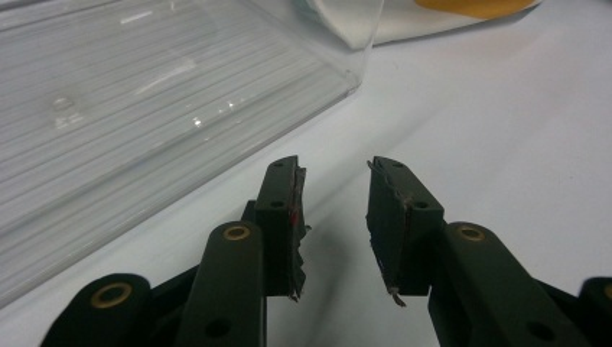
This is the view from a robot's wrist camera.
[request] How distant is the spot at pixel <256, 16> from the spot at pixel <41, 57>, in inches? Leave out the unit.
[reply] 4.9
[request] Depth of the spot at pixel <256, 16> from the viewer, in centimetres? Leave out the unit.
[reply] 20.9
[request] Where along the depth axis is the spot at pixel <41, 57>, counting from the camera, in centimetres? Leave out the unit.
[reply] 16.8
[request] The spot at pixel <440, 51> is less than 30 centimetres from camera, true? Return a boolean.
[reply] True
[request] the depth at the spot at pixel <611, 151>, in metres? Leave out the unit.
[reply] 0.162
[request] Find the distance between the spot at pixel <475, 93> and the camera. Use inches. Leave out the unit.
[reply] 7.1
